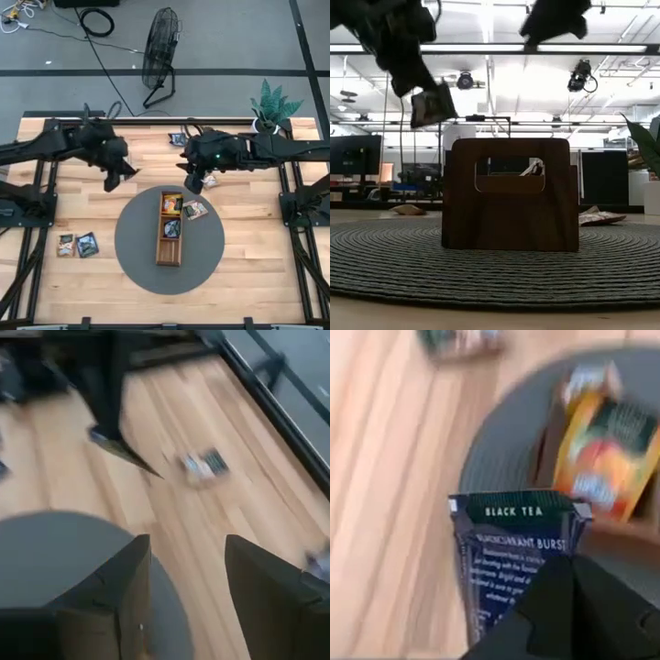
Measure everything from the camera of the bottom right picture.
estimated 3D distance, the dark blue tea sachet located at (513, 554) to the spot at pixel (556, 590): 3.7 centimeters
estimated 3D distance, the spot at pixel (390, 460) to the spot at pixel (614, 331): 24.7 centimeters
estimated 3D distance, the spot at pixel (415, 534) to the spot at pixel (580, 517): 20.9 centimeters
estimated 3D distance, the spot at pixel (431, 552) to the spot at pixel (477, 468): 7.2 centimeters
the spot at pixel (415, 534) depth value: 30.3 centimeters
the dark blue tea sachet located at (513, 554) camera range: 11.7 centimeters
